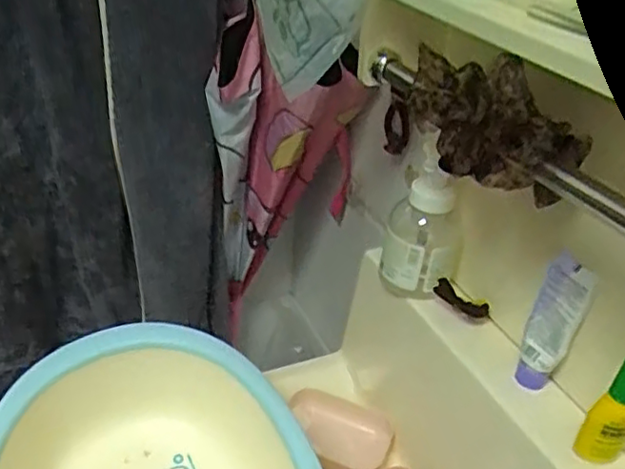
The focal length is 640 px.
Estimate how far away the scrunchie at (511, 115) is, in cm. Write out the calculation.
Opposite edges: (411, 89), (587, 156)
Real size ≈ 12.8 cm
Size in pixels = √((587 - 411)² + (156 - 89)²) = 188 px
Distance = focal length · real size / size in pixels = 640 · 12.8 / 188 = 43.6 cm
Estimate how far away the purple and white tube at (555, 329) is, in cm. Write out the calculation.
Opposite edges: (578, 261), (526, 389)
Real size ≈ 11.1 cm
Size in pixels = √((578 - 526)² + (389 - 261)²) = 138 px
Distance = focal length · real size / size in pixels = 640 · 11.1 / 138 = 51.5 cm
